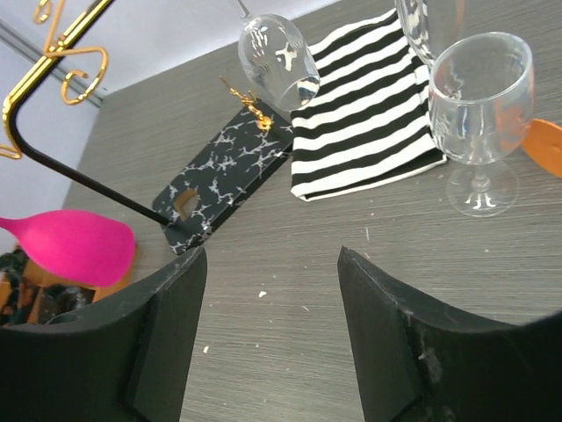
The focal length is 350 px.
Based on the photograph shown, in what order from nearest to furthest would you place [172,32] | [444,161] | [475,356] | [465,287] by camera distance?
[475,356] < [465,287] < [444,161] < [172,32]

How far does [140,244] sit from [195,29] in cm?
46.2

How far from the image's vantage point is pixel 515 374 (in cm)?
4.6

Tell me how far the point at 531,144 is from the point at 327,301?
0.857 feet

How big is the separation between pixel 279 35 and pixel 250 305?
0.315 meters

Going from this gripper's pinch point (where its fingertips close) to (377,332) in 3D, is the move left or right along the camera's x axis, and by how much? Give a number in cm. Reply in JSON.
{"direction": "right", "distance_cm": 3.0}

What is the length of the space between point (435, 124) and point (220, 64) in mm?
550

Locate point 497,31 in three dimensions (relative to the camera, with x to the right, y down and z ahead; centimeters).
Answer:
(27.6, -22.9, 42.6)

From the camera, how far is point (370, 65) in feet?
1.617

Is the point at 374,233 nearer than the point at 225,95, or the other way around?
the point at 374,233

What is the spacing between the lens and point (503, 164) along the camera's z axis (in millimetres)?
360

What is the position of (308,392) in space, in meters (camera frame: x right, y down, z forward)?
(0.035, 0.191, 0.369)

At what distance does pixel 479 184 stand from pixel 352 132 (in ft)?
0.561

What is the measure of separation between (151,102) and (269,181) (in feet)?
1.425

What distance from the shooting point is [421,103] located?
1.378ft

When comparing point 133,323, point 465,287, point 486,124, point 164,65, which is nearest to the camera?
point 133,323

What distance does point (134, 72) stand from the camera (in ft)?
2.806

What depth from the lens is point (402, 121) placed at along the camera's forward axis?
429 millimetres

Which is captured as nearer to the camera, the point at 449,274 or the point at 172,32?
the point at 449,274

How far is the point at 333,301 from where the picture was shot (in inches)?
15.55

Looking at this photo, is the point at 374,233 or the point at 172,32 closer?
the point at 374,233

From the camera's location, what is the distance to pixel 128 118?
807 millimetres

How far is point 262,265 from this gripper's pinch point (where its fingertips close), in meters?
0.316

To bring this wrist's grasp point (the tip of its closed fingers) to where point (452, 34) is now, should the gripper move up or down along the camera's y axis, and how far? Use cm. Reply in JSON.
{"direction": "up", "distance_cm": 17.2}

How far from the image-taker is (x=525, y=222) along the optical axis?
0.332m

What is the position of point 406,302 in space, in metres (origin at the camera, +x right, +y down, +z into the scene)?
(0.033, 0.022, 0.086)

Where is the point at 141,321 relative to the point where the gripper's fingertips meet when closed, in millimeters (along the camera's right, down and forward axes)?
(-30, 7, -69)
